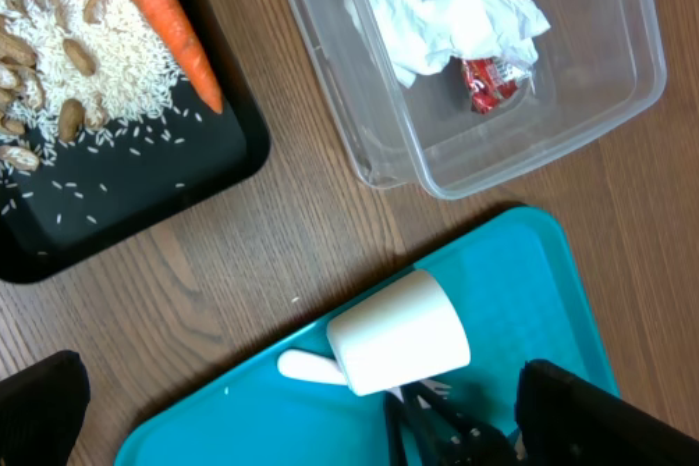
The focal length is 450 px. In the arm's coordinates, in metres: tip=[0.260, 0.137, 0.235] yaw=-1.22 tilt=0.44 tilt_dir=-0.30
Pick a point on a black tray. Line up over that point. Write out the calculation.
Black tray: pixel (160, 181)
Where the gripper would land: (208, 227)
Gap right in the picture ~ -0.033 m
Gap up in the picture ~ 0.033 m
Picture right, in the arm's axes = (cos(yaw), sin(yaw)) = (cos(-1.22), sin(-1.22)) = (0.344, -0.939)
Picture up, in the arm's axes = (-sin(yaw), cos(yaw)) = (0.939, 0.344)
Move = gap right * picture right + gap up * picture up = -0.033 * (0.344, -0.939) + 0.033 * (0.939, 0.344) = (0.020, 0.042) m
New position = tip + move = (0.260, 0.137) + (0.020, 0.042) = (0.280, 0.179) m
Distance to move = sqrt(0.020**2 + 0.042**2) = 0.047 m
Already lined up (within 0.02 m)? 0.047 >= 0.02, so no
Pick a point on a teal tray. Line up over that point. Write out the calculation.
Teal tray: pixel (263, 419)
Where the gripper would land: (208, 227)
Gap right in the picture ~ 0.041 m
Gap up in the picture ~ -0.155 m
Picture right, in the arm's axes = (cos(yaw), sin(yaw)) = (cos(-1.22), sin(-1.22)) = (0.344, -0.939)
Picture up, in the arm's axes = (-sin(yaw), cos(yaw)) = (0.939, 0.344)
Move = gap right * picture right + gap up * picture up = 0.041 * (0.344, -0.939) + (-0.155) * (0.939, 0.344) = (-0.131, -0.092) m
New position = tip + move = (0.260, 0.137) + (-0.131, -0.092) = (0.129, 0.045) m
Distance to move = sqrt((-0.131)**2 + (-0.092)**2) = 0.160 m
Already lined up (within 0.02 m)? 0.160 >= 0.02, so no
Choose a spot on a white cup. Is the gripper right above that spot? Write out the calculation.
White cup: pixel (400, 342)
Where the gripper would land: (208, 227)
Gap right in the picture ~ 0.127 m
Gap up in the picture ~ -0.077 m
Picture right, in the arm's axes = (cos(yaw), sin(yaw)) = (cos(-1.22), sin(-1.22)) = (0.344, -0.939)
Picture up, in the arm's axes = (-sin(yaw), cos(yaw)) = (0.939, 0.344)
Move = gap right * picture right + gap up * picture up = 0.127 * (0.344, -0.939) + (-0.077) * (0.939, 0.344) = (-0.029, -0.146) m
New position = tip + move = (0.260, 0.137) + (-0.029, -0.146) = (0.231, -0.009) m
Distance to move = sqrt((-0.029)**2 + (-0.146)**2) = 0.149 m
Lined up (within 0.02 m)? 0.149 >= 0.02, so no
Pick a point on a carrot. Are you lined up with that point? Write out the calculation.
Carrot: pixel (155, 0)
Where the gripper would land: (208, 227)
Gap right in the picture ~ -0.034 m
Gap up in the picture ~ 0.145 m
Picture right, in the arm's axes = (cos(yaw), sin(yaw)) = (cos(-1.22), sin(-1.22)) = (0.344, -0.939)
Picture up, in the arm's axes = (-sin(yaw), cos(yaw)) = (0.939, 0.344)
Move = gap right * picture right + gap up * picture up = -0.034 * (0.344, -0.939) + 0.145 * (0.939, 0.344) = (0.124, 0.082) m
New position = tip + move = (0.260, 0.137) + (0.124, 0.082) = (0.384, 0.219) m
Distance to move = sqrt(0.124**2 + 0.082**2) = 0.149 m
Lined up (within 0.02 m)? 0.149 >= 0.02, so no
